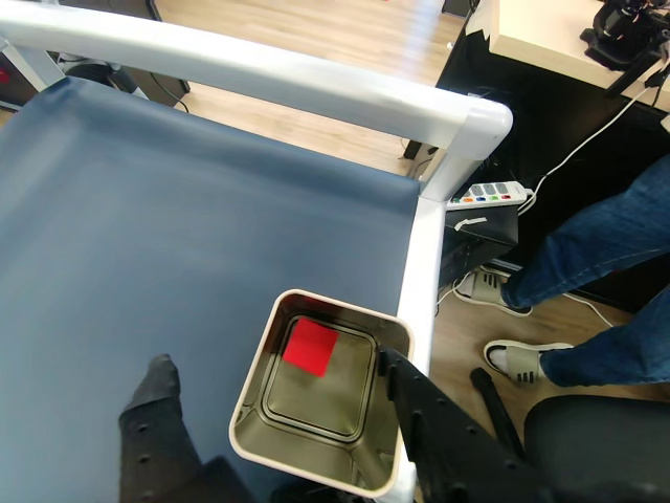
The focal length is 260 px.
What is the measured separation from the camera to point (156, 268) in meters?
0.232

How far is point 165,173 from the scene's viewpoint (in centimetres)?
25.9

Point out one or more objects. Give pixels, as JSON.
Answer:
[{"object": "cube", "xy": [312, 347]}, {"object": "tin", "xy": [252, 413]}]

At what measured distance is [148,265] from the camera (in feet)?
0.760
